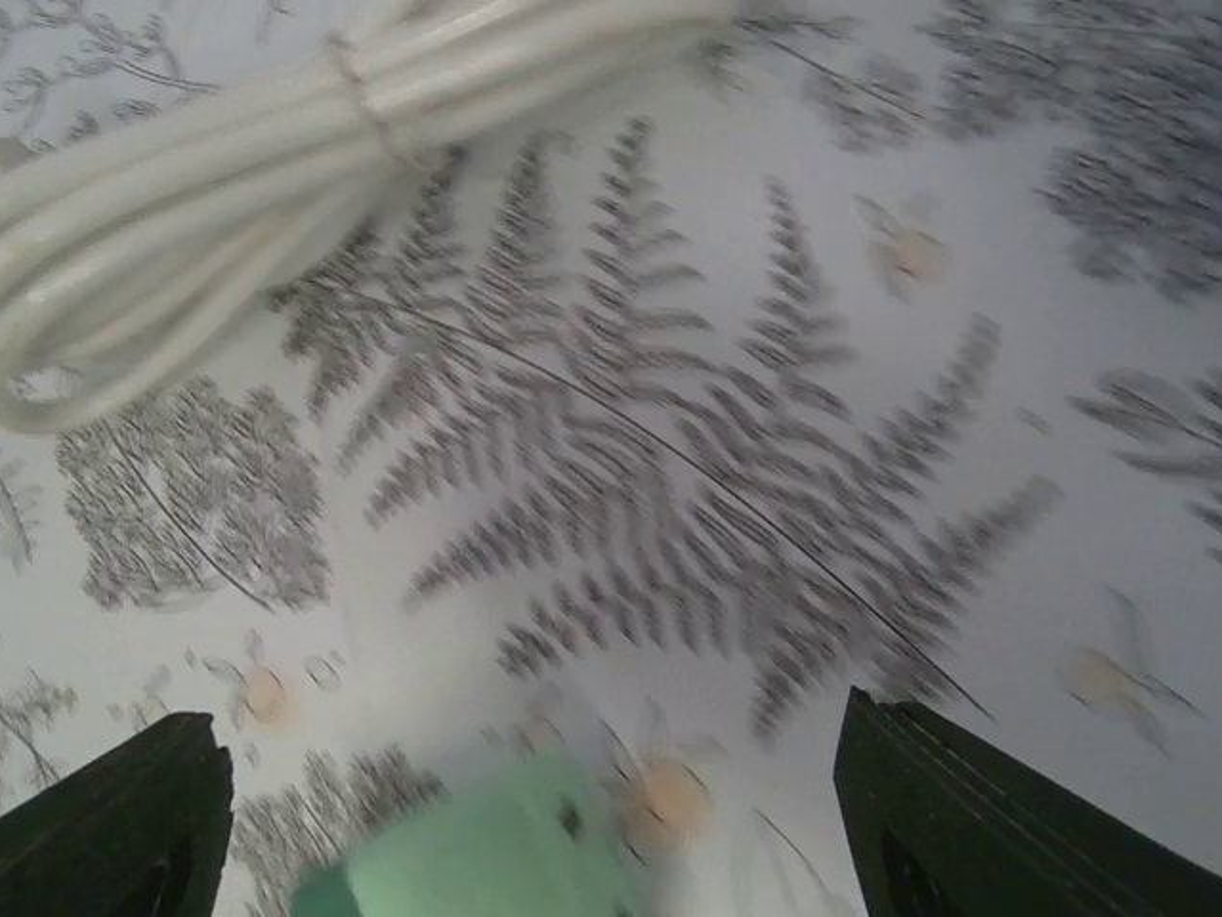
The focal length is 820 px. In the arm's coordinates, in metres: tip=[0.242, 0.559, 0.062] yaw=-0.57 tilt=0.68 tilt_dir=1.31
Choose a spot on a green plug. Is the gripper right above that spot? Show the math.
Green plug: at (474, 870)
Going straight down, the gripper lands at: (620, 716)
Offset right in the picture ≈ -0.017 m
Offset up in the picture ≈ -0.019 m
Picture right, in the arm's axes = (cos(yaw), sin(yaw)) = (cos(-0.57), sin(-0.57)) = (0.842, -0.540)
Picture up, in the arm's axes = (-sin(yaw), cos(yaw)) = (0.540, 0.842)
Move = offset right × picture right + offset up × picture up = -0.017 × (0.842, -0.540) + (-0.019) × (0.540, 0.842) = (-0.025, -0.007) m
Goal = tip + move = (0.242, 0.559) + (-0.025, -0.007) = (0.217, 0.552) m
Distance to move = √((-0.025)² + (-0.007)²) = 0.026 m
Lined up (within 0.02 m)? 0.026 ≥ 0.02, so no
